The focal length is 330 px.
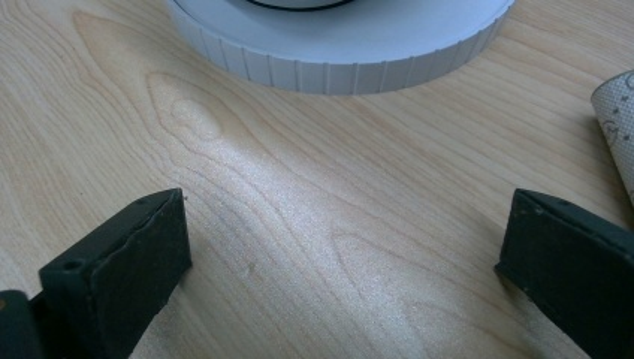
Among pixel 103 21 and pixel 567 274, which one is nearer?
pixel 567 274

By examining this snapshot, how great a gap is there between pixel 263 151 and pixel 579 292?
0.296 ft

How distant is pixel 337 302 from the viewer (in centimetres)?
8.9

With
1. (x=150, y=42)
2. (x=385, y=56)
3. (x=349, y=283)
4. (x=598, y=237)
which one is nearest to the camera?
(x=598, y=237)

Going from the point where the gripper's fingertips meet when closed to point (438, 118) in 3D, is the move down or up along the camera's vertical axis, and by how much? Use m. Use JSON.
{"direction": "up", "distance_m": 0.028}

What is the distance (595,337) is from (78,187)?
0.462ft

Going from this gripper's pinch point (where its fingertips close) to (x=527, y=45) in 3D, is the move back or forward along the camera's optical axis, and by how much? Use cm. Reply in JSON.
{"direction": "forward", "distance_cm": 2.2}

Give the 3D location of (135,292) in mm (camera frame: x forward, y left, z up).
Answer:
(62, 35, -22)

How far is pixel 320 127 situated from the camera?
116 millimetres

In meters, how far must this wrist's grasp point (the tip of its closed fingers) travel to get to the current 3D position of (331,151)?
0.016

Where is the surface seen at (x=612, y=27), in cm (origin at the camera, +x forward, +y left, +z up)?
(13.9, -12.7, 6.5)

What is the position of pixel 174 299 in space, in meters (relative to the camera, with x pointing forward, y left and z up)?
(0.089, 0.039, -0.033)

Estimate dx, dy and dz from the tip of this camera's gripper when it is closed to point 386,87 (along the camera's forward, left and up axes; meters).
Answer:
(0.009, -0.017, 0.041)

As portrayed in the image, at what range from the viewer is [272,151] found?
11.1 cm

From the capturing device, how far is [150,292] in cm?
6.7

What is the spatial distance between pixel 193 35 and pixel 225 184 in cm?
6.4

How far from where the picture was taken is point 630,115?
0.097m

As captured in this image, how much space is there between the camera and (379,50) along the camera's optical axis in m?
0.114

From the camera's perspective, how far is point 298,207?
10.2 centimetres

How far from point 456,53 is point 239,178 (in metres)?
0.091

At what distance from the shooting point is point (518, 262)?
0.077m

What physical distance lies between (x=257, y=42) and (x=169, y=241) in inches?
3.06

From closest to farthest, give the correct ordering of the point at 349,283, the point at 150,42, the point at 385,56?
the point at 349,283
the point at 385,56
the point at 150,42

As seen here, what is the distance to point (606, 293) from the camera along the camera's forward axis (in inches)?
2.32

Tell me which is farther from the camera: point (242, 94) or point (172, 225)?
point (242, 94)

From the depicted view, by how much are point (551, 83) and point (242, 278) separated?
0.439 ft

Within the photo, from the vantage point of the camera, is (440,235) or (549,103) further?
(549,103)
